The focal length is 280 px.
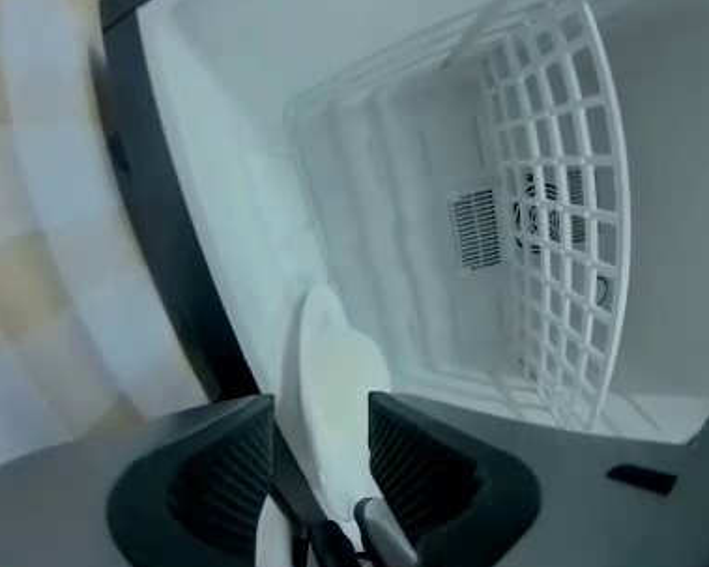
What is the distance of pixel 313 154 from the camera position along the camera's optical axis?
0.262m

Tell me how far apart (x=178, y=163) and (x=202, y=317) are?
2.48 inches

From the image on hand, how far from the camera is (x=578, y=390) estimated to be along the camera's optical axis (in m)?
0.206

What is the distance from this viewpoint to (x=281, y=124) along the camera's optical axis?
21.0 cm

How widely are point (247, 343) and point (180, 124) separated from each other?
9.3 cm

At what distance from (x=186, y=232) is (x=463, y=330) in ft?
1.052

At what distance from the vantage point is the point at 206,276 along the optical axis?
4.03 inches

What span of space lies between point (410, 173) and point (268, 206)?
17.2 centimetres

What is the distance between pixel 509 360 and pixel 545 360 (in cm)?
7.4

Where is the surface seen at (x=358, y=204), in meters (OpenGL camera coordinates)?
(0.004, 0.081, -0.283)

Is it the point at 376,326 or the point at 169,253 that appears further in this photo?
the point at 376,326

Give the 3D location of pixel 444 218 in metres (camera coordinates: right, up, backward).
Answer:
(0.096, 0.068, -0.290)

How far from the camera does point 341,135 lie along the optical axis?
0.843 feet

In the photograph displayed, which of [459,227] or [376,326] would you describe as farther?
[376,326]

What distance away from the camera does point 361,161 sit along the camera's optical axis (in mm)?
267

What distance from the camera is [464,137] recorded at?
0.842 ft

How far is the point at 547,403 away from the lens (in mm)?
262

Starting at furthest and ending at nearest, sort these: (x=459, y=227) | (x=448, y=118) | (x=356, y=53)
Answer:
1. (x=459, y=227)
2. (x=448, y=118)
3. (x=356, y=53)

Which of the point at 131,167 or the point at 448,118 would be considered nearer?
the point at 131,167

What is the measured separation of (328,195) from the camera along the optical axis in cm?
27.8

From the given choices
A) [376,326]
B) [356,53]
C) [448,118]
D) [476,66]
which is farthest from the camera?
[376,326]

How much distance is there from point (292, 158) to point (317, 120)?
5.6cm

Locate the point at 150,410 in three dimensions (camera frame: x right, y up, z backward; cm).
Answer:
(-8.6, -5.7, -9.9)
